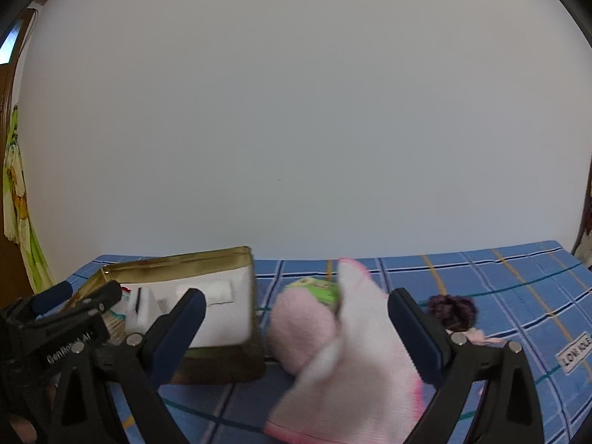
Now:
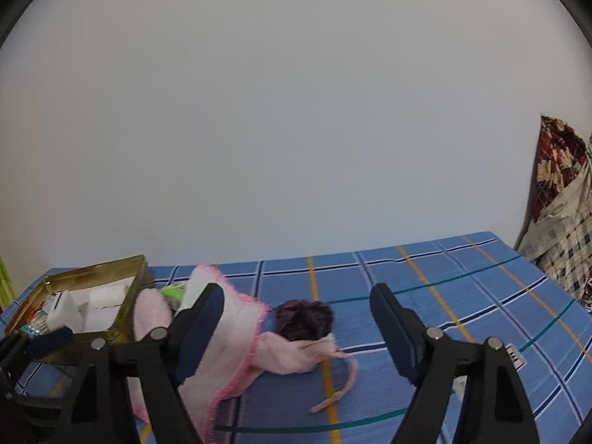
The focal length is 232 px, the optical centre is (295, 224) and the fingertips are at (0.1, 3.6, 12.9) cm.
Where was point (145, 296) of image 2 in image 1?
[295, 296]
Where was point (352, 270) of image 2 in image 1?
[465, 268]
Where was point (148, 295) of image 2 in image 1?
[299, 294]
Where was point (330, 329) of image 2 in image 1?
[475, 321]
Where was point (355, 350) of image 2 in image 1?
[499, 336]
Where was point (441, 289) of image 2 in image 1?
[535, 287]
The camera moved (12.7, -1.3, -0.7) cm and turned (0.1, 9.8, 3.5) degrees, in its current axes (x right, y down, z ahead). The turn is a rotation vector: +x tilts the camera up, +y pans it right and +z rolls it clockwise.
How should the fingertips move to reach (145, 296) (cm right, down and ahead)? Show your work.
Match in image 1: (295, 296)
Lens distortion: too large to triangulate
Estimated depth ≈ 19.5 cm
Right of the camera ≈ -15.6 cm
Down from the camera ≈ 7.5 cm
Offset = (right, down, depth) − fingertips = (-15.6, 7.5, 19.5) − (0.1, 3.6, 12.9) = (-15.7, 3.9, 6.6) cm
Is that point where the fingertips would close? no
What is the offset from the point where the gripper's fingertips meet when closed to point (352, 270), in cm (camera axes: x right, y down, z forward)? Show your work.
Match in image 1: (465, 268)
Lens distortion: too large to triangulate
Estimated depth ≈ 32.2 cm
Right of the camera ≈ 8.1 cm
Down from the camera ≈ 6.5 cm
Offset = (right, down, depth) − fingertips = (8.1, 6.5, 32.2) − (0.1, 3.6, 12.9) = (8.0, 2.9, 19.3) cm
Is that point where the fingertips would close? no
